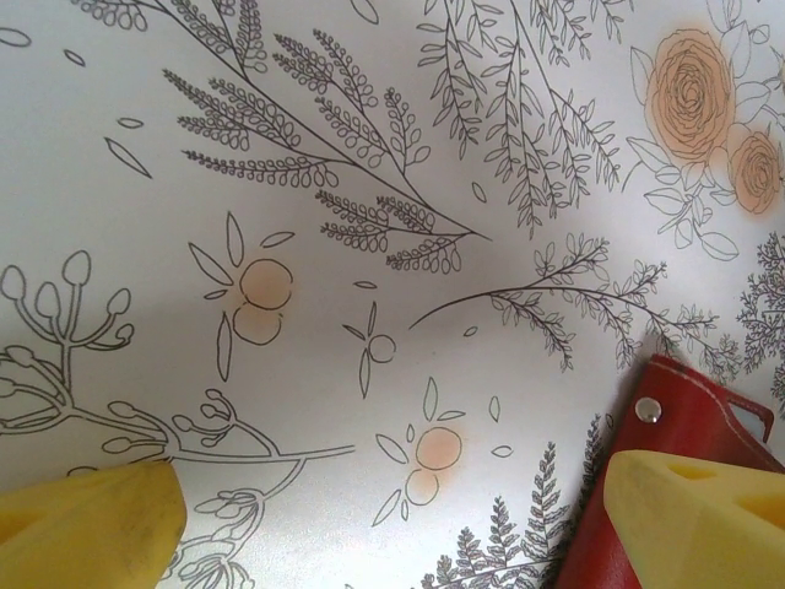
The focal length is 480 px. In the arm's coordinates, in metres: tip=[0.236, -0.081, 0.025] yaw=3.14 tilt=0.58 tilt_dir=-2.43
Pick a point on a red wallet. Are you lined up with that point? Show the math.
Red wallet: at (691, 422)
Spot straight below the gripper: (370, 439)
Offset right in the image ≈ 0.090 m
Offset up in the image ≈ -0.006 m, ignoring height (the point only appears above the landing spot because of the viewpoint)
Image right, in the arm's axes = (cos(yaw), sin(yaw)) = (cos(3.14), sin(3.14)) = (-1.000, 0.002)
Image up, in the arm's axes = (-sin(yaw), cos(yaw)) = (-0.002, -1.000)
Move = offset right · image right + offset up · image up = 0.090 · (-1.000, 0.002) + (-0.006) · (-0.002, -1.000) = (-0.090, 0.006) m
New position = tip + move = (0.236, -0.081) + (-0.090, 0.006) = (0.146, -0.075) m
Distance to move = √((-0.090)² + 0.006²) = 0.090 m
Lined up (within 0.02 m)? 0.090 ≥ 0.02, so no
